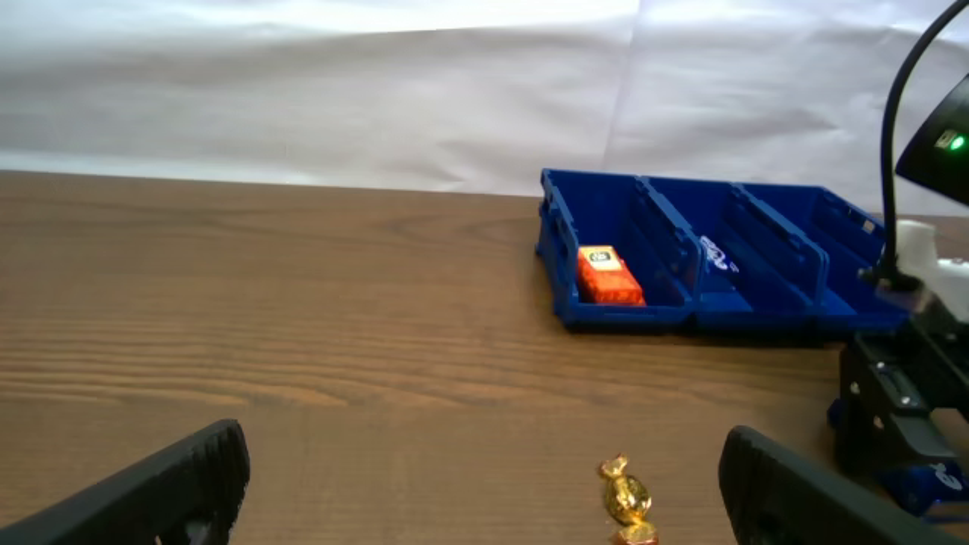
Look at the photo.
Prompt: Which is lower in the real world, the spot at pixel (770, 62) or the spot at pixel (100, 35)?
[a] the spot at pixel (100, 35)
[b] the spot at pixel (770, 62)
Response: [a]

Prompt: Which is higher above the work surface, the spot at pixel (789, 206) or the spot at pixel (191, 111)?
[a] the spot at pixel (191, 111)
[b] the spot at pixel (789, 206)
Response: [a]

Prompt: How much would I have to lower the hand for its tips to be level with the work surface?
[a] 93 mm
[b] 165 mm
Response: [b]

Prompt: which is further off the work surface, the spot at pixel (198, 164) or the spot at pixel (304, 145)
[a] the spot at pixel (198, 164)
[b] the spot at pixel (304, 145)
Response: [b]

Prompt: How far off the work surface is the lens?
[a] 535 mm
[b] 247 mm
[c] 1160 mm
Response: [b]

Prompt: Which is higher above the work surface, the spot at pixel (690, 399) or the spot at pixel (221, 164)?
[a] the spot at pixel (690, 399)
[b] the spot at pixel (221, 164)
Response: [b]

